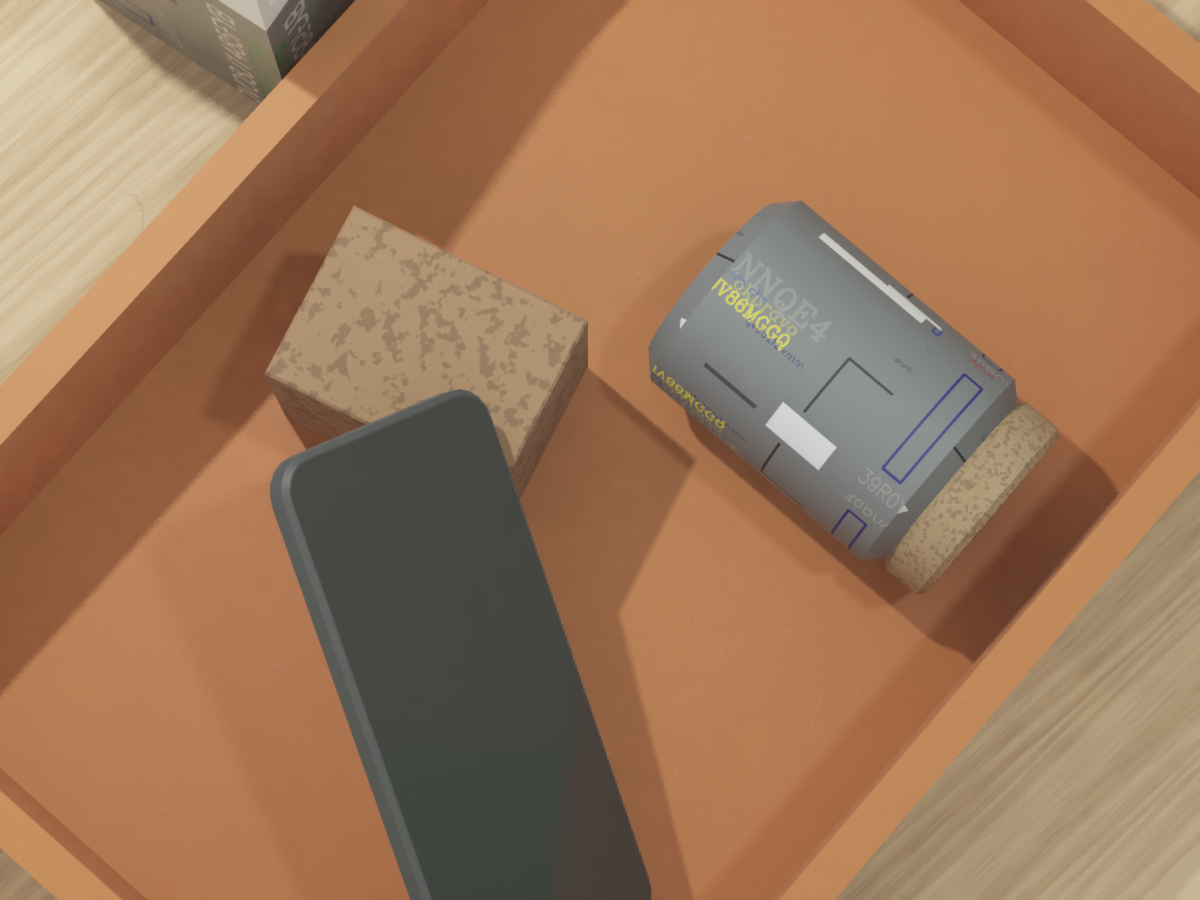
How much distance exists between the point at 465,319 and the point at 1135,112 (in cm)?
21.0

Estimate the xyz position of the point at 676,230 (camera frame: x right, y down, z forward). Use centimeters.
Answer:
(2.3, -6.5, 95.7)

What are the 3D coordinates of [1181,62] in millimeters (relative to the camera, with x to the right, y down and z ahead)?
(161, -107, 892)

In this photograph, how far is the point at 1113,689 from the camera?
93.7cm

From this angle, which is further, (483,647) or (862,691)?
(862,691)

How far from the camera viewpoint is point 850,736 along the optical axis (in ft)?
3.056

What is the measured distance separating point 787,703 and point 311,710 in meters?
0.138

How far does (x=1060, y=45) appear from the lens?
3.079ft

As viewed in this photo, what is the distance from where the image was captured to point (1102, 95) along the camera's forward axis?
94.7cm

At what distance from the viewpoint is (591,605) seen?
36.92 inches

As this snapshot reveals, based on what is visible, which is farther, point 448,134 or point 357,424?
point 448,134

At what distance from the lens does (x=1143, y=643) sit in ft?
3.083

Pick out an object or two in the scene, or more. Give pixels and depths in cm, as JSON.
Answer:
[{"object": "jar", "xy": [848, 393], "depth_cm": 88.2}]

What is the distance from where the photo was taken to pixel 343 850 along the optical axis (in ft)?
3.035

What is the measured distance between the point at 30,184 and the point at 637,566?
214 millimetres

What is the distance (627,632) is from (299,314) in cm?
13.8

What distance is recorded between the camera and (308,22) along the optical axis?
0.902 metres
